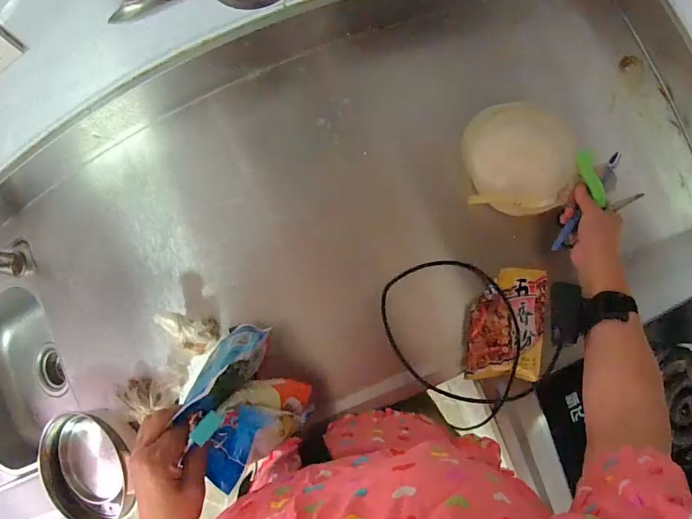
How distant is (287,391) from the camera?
1.566ft

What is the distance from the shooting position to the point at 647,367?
0.37 m

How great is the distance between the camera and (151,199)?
1.994ft

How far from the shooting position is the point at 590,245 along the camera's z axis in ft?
1.58

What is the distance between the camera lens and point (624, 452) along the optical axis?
287mm

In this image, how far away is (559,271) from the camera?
0.62 metres

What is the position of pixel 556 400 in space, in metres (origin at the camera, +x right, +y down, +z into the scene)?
(0.318, 0.213, 0.611)

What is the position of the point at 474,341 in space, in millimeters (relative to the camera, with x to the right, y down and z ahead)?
(166, 106, 562)

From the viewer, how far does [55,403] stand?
715mm

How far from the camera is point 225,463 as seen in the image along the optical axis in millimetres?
377

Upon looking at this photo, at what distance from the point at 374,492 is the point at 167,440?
195mm

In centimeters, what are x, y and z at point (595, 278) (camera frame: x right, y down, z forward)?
(28.6, 1.7, 46.4)

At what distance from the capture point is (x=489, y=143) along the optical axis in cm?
58.1
